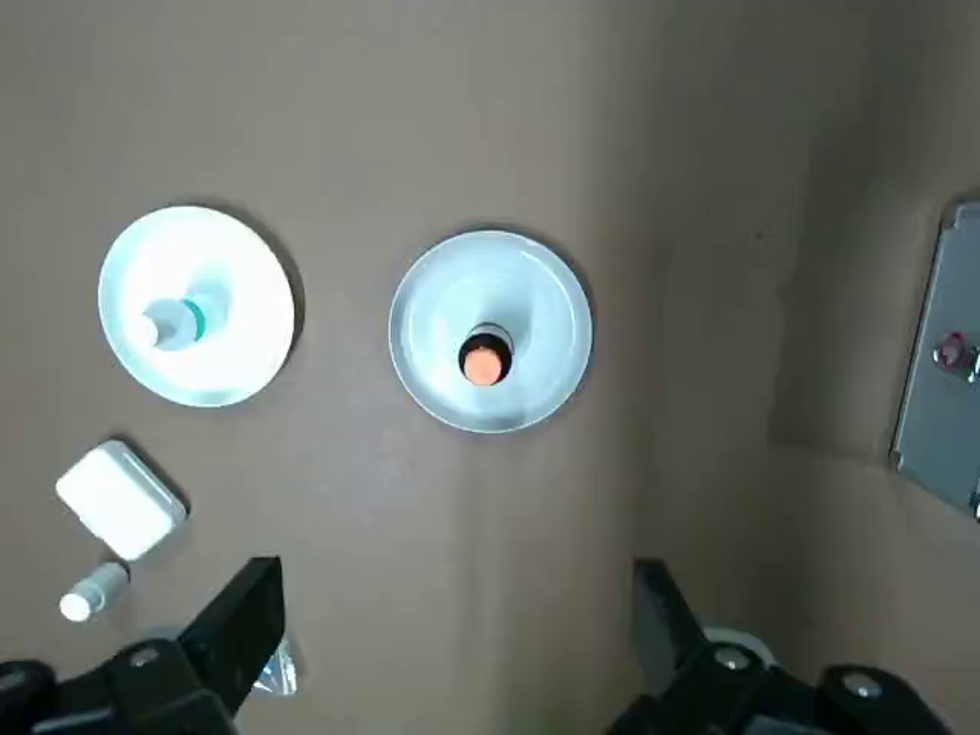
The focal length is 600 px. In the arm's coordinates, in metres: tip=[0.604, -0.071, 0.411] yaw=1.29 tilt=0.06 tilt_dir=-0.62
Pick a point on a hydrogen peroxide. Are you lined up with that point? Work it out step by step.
Hydrogen peroxide: pixel (173, 325)
Where the gripper would land: (496, 368)
Error right in the picture: about -0.276 m
Error up in the picture: about 0.030 m
Picture right, in the arm's axes = (cos(yaw), sin(yaw)) = (cos(1.29), sin(1.29)) = (0.277, 0.961)
Picture up, in the arm's axes = (-sin(yaw), cos(yaw)) = (-0.961, 0.277)
Move = error right * picture right + error up * picture up = -0.276 * (0.277, 0.961) + 0.030 * (-0.961, 0.277) = (-0.105, -0.257) m
Target = tip + move = (0.604, -0.071) + (-0.105, -0.257) = (0.499, -0.328) m
Length of the move = sqrt((-0.105)^2 + (-0.257)^2) = 0.278 m
Lined up (within 0.02 m)? 0.278 >= 0.02, so no
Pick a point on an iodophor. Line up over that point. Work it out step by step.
Iodophor: pixel (486, 363)
Where the gripper would land: (496, 368)
Error right in the picture: about -0.007 m
Error up in the picture: about 0.004 m
Picture right, in the arm's axes = (cos(yaw), sin(yaw)) = (cos(1.29), sin(1.29)) = (0.277, 0.961)
Picture up, in the arm's axes = (-sin(yaw), cos(yaw)) = (-0.961, 0.277)
Move = error right * picture right + error up * picture up = -0.007 * (0.277, 0.961) + 0.004 * (-0.961, 0.277) = (-0.006, -0.006) m
Target = tip + move = (0.604, -0.071) + (-0.006, -0.006) = (0.598, -0.077) m
Length of the move = sqrt((-0.006)^2 + (-0.006)^2) = 0.008 m
Lined up already (within 0.02 m)? 0.008 < 0.02, so yes
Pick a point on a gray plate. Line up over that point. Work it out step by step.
Gray plate: pixel (424, 385)
Where the gripper would land: (496, 368)
Error right in the picture: about -0.070 m
Error up in the picture: about -0.032 m
Picture right, in the arm's axes = (cos(yaw), sin(yaw)) = (cos(1.29), sin(1.29)) = (0.277, 0.961)
Picture up, in the arm's axes = (-sin(yaw), cos(yaw)) = (-0.961, 0.277)
Move = error right * picture right + error up * picture up = -0.070 * (0.277, 0.961) + (-0.032) * (-0.961, 0.277) = (0.011, -0.076) m
Target = tip + move = (0.604, -0.071) + (0.011, -0.076) = (0.615, -0.147) m
Length of the move = sqrt(0.011^2 + (-0.076)^2) = 0.077 m
Lined up already (within 0.02 m)? 0.077 >= 0.02, so no
